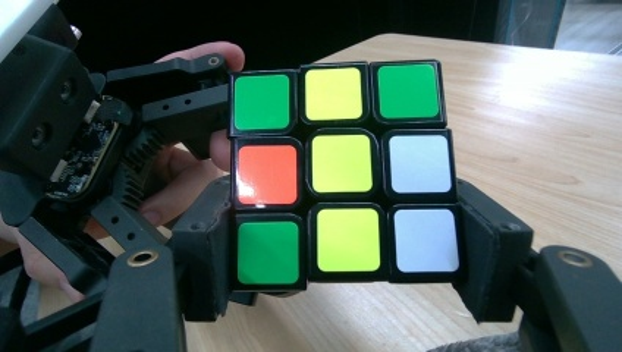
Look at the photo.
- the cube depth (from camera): 82 millimetres
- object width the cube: 57 millimetres
